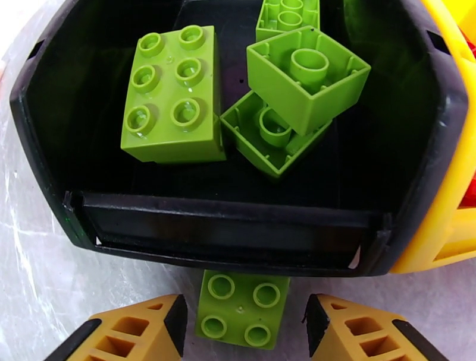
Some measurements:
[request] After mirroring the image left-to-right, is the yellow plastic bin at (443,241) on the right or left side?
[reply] Left
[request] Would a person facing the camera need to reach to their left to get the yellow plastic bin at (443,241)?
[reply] Yes
